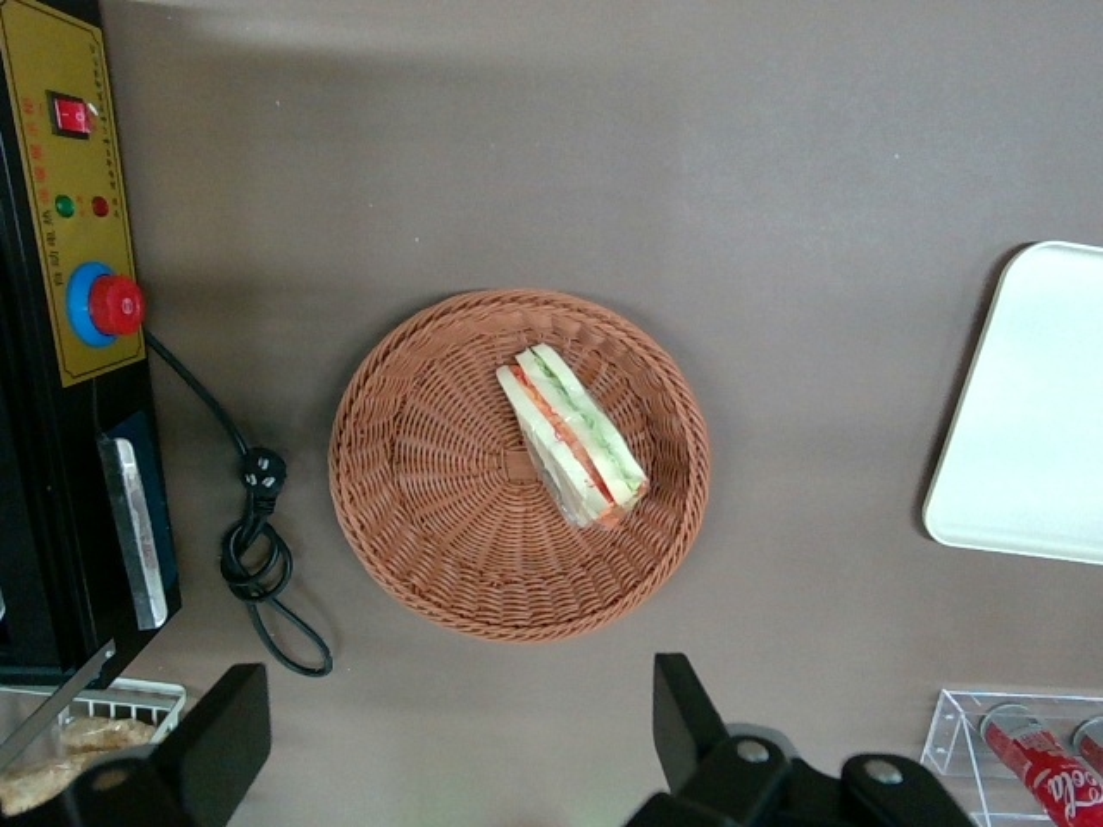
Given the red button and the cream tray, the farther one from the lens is the cream tray.
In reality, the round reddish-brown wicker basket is 29.2 cm wide.
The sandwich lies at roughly 46.8 cm from the camera.
